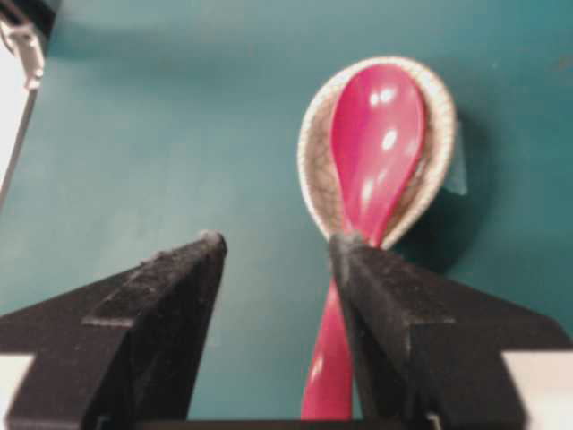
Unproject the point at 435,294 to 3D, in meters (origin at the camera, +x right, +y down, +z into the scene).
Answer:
(0.027, 0.013, 0.104)

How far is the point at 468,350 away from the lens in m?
0.083

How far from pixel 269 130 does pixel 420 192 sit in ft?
0.303

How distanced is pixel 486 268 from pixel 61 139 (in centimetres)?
23.8

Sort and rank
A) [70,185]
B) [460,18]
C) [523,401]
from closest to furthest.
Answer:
[523,401], [460,18], [70,185]

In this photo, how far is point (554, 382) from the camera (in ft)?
0.249

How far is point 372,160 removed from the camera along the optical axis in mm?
231

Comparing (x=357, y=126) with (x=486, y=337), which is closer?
(x=486, y=337)

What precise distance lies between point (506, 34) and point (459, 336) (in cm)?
21.7

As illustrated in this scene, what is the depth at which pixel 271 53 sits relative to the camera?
0.998ft

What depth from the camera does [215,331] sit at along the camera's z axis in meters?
0.247

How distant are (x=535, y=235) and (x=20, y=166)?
0.270 m

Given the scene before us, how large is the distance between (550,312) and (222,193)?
149 millimetres

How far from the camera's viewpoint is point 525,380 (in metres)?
0.077

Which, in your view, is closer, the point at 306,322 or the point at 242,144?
the point at 306,322

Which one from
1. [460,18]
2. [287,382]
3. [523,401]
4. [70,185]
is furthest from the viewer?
[70,185]

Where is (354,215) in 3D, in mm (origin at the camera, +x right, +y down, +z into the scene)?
(27, -3, 223)

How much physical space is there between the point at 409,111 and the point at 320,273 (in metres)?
0.075

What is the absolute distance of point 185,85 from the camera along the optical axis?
314 millimetres

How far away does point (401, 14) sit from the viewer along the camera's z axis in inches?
11.27

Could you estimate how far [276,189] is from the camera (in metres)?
0.268

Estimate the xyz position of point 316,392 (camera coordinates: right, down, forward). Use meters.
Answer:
(0.011, 0.054, 0.187)

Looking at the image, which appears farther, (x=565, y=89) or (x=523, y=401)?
(x=565, y=89)
